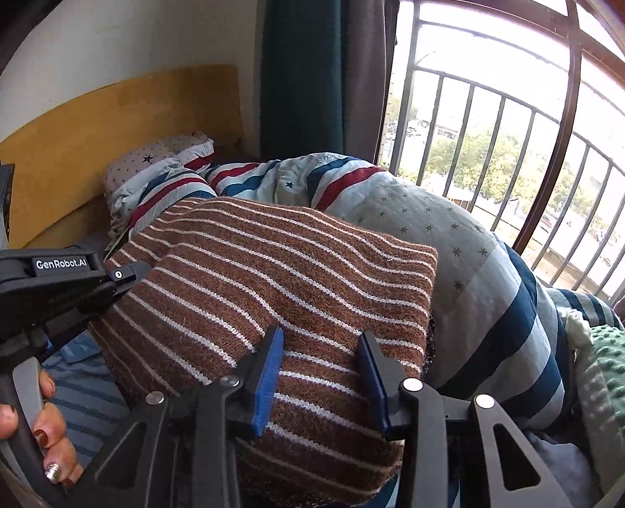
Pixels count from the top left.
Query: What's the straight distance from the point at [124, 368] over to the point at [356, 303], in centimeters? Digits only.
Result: 13.4
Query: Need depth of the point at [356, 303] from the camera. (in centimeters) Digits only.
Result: 12.5
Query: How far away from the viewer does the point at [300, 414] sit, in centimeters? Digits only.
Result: 7.9
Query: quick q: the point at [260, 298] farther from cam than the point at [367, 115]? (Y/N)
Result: N
